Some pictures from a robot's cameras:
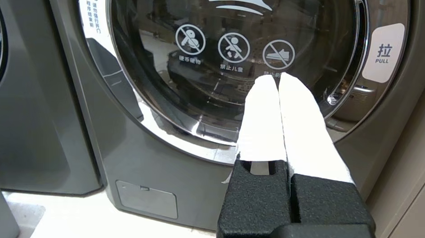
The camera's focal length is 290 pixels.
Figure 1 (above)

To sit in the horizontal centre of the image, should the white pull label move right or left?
Left.
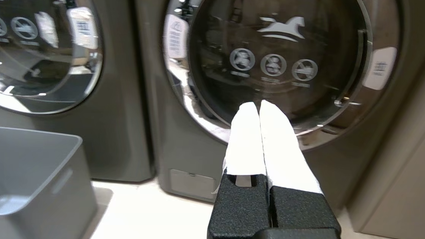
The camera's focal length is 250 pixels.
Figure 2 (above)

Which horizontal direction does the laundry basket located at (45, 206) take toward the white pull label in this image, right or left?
Right.
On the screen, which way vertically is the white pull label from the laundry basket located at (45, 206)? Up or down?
Up.
